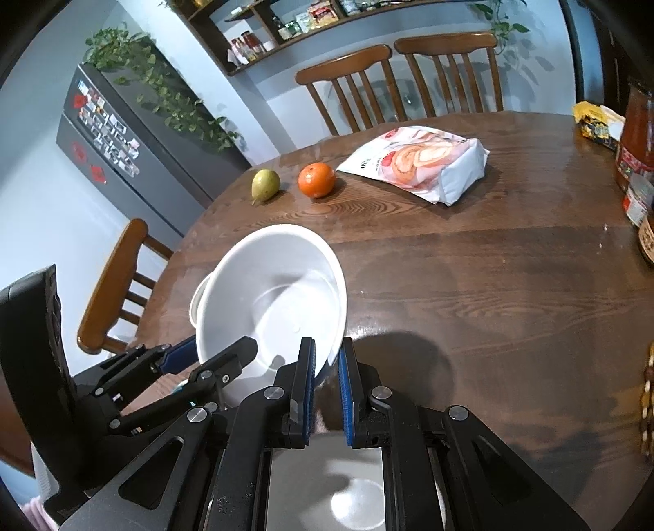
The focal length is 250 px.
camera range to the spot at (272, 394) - 7.7 cm.
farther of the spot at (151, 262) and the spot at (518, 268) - The spot at (151, 262).
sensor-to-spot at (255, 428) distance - 6.1 cm.
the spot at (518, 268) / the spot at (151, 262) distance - 207.0 cm.
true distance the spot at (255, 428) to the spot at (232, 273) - 13.4 cm.
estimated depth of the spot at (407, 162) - 27.8 cm.
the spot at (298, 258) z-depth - 16.9 cm.
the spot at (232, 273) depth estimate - 17.6 cm.
